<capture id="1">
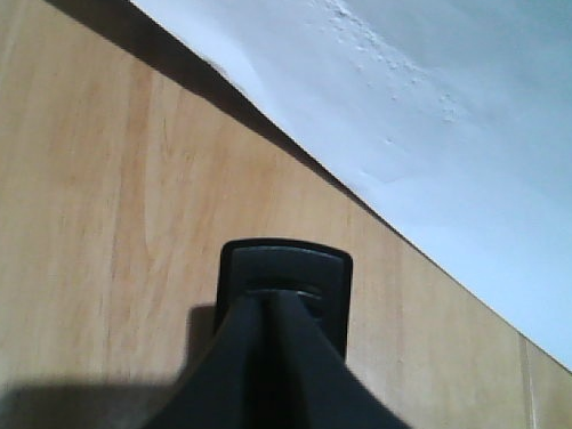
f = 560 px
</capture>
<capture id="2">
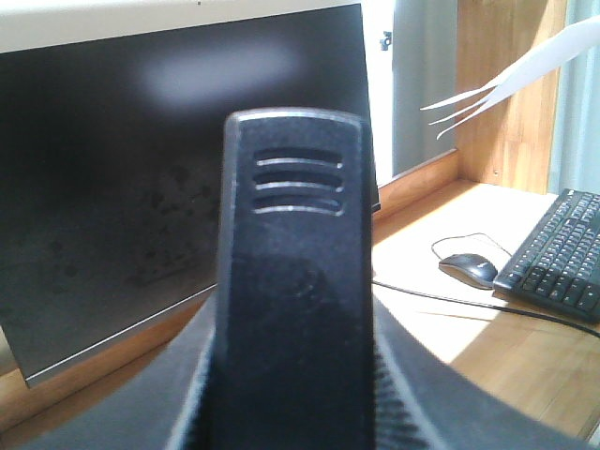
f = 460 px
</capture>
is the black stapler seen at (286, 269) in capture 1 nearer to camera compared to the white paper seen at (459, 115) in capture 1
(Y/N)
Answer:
Y.
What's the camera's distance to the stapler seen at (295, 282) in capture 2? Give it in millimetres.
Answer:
84 mm.
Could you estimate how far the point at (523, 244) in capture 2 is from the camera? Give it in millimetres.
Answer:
829 mm.
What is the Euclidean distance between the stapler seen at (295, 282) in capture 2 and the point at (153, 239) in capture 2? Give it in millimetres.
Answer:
467 mm.
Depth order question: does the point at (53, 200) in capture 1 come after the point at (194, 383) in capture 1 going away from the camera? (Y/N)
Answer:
Y.
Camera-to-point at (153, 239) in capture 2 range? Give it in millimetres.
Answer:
525 mm.
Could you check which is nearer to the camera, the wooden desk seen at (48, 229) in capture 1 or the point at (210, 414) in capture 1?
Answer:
The point at (210, 414) in capture 1.
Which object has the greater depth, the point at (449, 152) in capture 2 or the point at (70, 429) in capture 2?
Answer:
The point at (449, 152) in capture 2.
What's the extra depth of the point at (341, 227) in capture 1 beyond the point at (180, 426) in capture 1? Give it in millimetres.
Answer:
154 mm.
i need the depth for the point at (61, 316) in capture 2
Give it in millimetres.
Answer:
477 mm.
